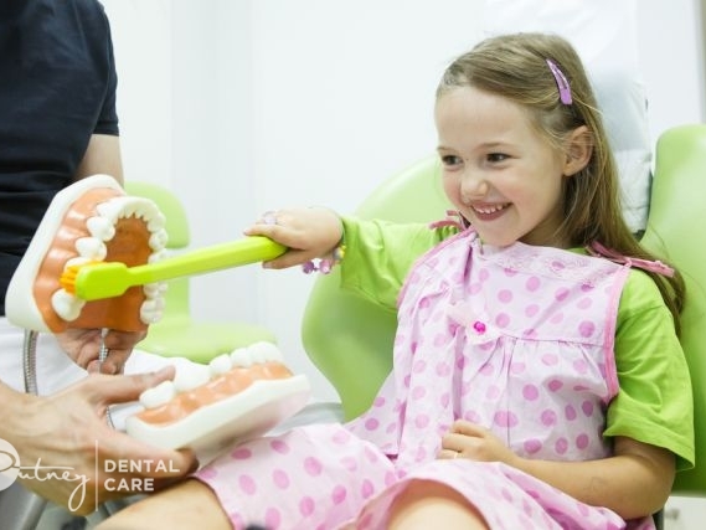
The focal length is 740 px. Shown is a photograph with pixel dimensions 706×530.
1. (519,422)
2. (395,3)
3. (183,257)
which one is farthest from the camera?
(395,3)

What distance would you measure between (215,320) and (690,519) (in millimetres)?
1138

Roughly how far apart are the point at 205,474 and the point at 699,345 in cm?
48

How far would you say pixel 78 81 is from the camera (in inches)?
31.3

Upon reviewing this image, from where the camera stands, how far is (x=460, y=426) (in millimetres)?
634

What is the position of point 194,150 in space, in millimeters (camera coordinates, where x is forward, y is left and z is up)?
(1840, 396, 284)

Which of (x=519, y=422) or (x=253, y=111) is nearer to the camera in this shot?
(x=519, y=422)

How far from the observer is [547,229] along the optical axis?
79 cm

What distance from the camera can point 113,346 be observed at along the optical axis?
64 centimetres

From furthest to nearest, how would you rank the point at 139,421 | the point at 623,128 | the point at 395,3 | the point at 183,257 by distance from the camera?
the point at 395,3
the point at 623,128
the point at 183,257
the point at 139,421

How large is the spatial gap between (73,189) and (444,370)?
1.27 ft

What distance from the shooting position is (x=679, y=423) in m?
0.65

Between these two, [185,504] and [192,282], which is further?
[192,282]

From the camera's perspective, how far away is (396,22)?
1686 mm

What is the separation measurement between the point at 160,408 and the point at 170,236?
1012 mm

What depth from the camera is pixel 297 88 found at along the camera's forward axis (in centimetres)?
183

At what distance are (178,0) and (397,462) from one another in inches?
55.9

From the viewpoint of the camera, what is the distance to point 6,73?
29.4 inches

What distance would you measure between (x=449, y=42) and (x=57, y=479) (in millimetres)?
1370

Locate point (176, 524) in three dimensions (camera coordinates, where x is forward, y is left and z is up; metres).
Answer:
(0.47, 0.11, -0.16)

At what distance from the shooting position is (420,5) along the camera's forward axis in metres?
1.66

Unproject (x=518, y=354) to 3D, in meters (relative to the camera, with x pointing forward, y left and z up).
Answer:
(0.70, -0.16, -0.08)

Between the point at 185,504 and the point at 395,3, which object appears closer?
the point at 185,504
